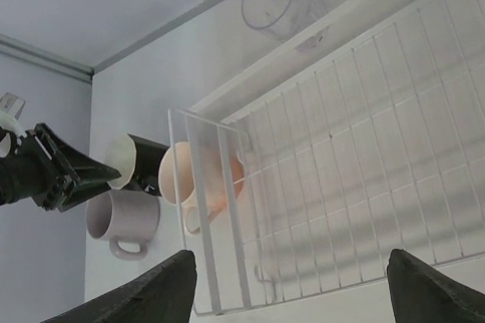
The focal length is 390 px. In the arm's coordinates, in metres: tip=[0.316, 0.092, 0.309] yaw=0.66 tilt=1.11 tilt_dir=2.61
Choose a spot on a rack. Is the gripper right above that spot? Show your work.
Rack: at (449, 136)
Spot straight below the gripper: (469, 245)
Error right in the image ≈ -0.017 m
Error up in the image ≈ 0.114 m
Image right, in the arm's axes = (cos(yaw), sin(yaw)) = (cos(0.66), sin(0.66)) = (0.790, 0.613)
Image up, in the arm's axes = (-sin(yaw), cos(yaw)) = (-0.613, 0.790)
Move = error right * image right + error up * image up = -0.017 * (0.790, 0.613) + 0.114 * (-0.613, 0.790) = (-0.083, 0.080) m
Target = tip + move = (0.316, 0.092) + (-0.083, 0.080) = (0.233, 0.172) m
Length of the move = sqrt((-0.083)^2 + 0.080^2) = 0.115 m
Lined up (within 0.02 m)? 0.115 >= 0.02, so no
